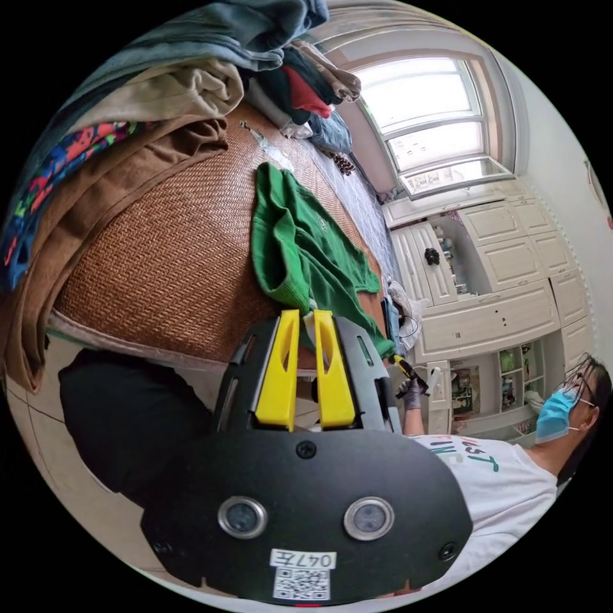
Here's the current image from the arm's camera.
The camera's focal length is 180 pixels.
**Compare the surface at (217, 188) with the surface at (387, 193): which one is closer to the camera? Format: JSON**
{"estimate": "surface at (217, 188)"}

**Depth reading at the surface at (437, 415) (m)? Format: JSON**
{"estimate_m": 2.0}

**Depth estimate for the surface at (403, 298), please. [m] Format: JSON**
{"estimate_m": 2.1}

